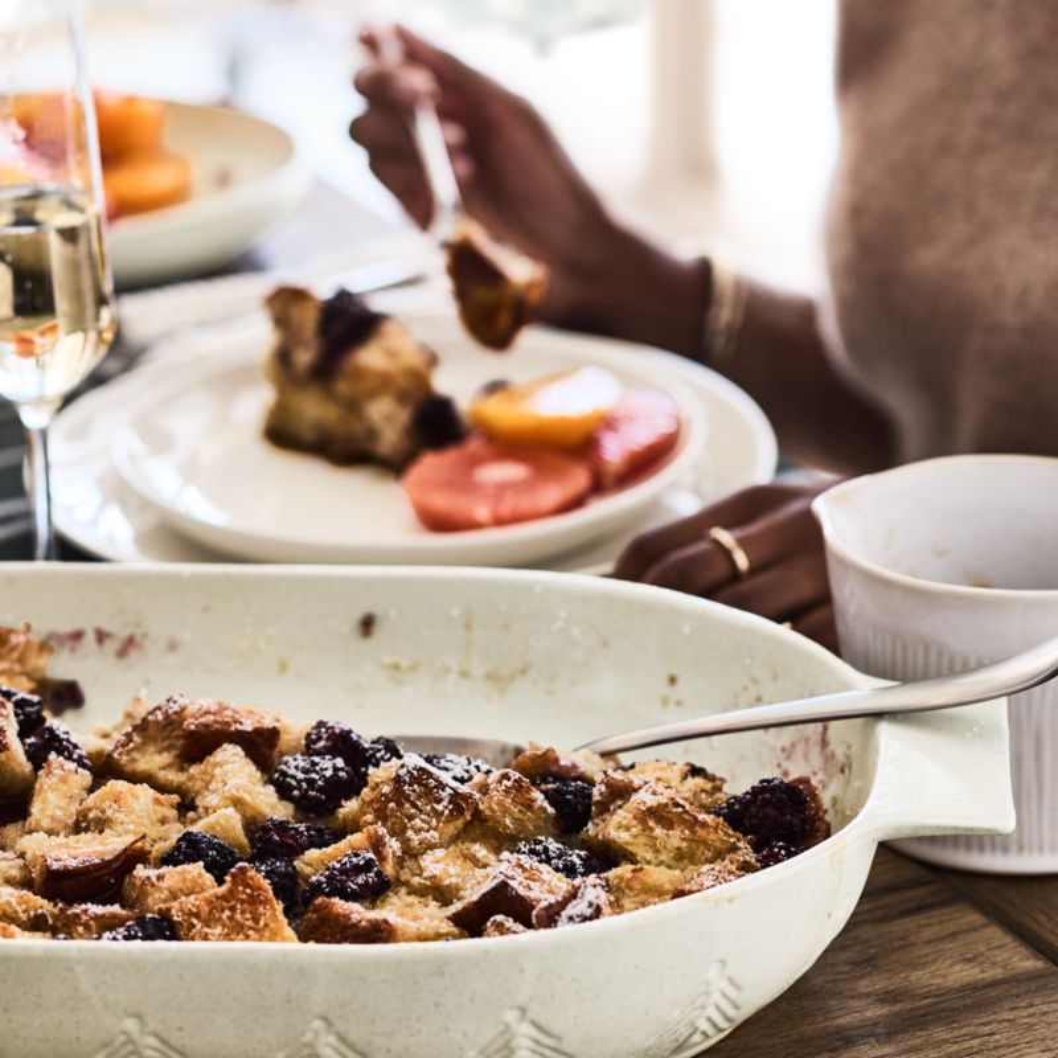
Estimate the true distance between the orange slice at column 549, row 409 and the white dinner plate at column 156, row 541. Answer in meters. I'd say 0.155 m.
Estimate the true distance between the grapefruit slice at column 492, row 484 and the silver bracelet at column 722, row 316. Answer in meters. I'd say 0.272 m.
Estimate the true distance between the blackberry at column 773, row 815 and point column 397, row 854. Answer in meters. I'd say 0.100 m.
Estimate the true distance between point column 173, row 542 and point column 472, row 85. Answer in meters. I'd say 0.323 m.
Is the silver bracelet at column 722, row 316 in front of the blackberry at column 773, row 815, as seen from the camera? No.
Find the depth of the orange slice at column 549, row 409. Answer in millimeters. That's 924 mm.
